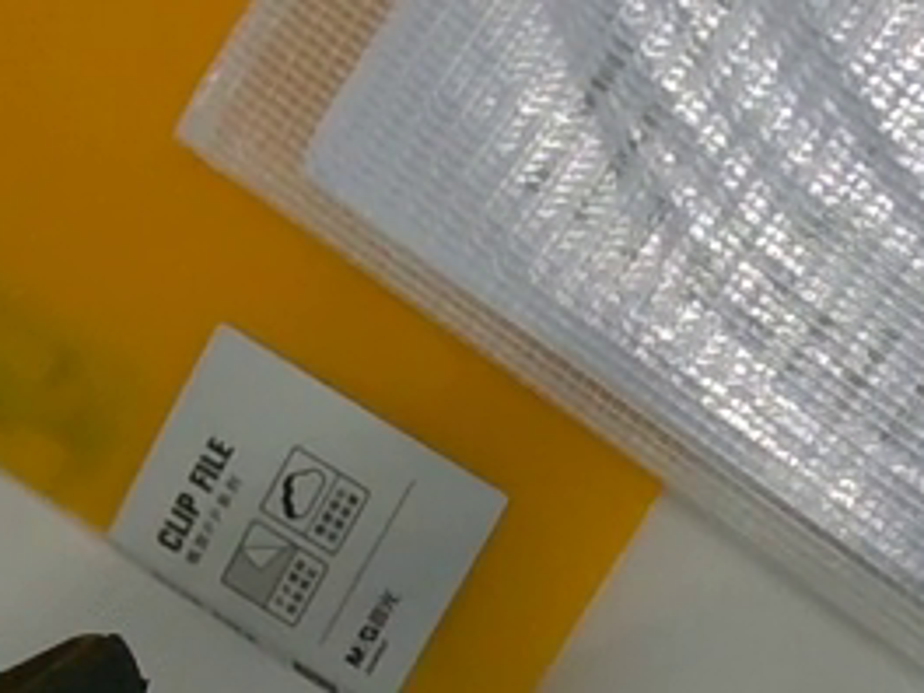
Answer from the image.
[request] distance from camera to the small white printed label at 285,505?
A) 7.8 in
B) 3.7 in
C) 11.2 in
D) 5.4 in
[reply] C
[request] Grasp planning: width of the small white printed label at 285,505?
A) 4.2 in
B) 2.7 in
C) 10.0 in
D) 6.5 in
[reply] B
